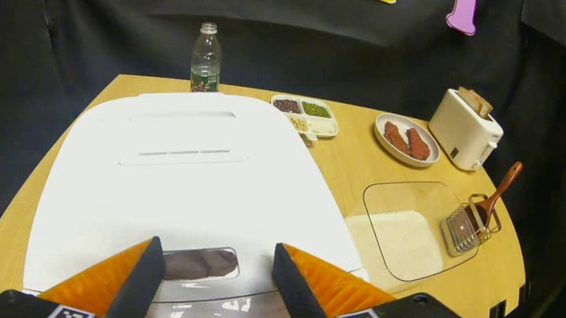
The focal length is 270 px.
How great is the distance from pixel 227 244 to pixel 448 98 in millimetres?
731

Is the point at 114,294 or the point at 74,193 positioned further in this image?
the point at 74,193

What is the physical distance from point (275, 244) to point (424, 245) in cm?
32.8

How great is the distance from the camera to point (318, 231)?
183 millimetres

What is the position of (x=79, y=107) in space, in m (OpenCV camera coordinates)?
(-0.667, -0.192, 0.671)

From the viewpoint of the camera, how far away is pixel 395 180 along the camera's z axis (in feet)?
1.651

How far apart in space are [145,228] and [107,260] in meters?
0.046

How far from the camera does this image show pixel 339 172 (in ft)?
1.574

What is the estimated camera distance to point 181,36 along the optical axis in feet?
1.965

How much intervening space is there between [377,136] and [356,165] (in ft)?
0.433

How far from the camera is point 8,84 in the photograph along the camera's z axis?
380mm

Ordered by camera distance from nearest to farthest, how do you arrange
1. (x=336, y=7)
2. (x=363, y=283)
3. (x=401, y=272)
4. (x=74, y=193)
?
1. (x=363, y=283)
2. (x=74, y=193)
3. (x=401, y=272)
4. (x=336, y=7)

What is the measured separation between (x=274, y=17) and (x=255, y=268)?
68.8 cm

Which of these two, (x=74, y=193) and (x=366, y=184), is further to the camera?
(x=366, y=184)

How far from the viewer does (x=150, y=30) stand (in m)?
0.566

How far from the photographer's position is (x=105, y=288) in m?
0.085

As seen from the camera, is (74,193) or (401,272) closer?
(74,193)

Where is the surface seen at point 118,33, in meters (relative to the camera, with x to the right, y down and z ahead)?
(-0.436, -0.398, 0.545)

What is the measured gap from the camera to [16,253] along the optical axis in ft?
0.615

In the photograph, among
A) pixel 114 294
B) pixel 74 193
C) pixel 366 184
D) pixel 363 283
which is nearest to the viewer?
pixel 114 294

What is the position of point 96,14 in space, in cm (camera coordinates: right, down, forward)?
(-49.1, -46.0, 48.5)

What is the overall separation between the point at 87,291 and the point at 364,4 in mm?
858

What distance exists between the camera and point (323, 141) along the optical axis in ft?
1.776
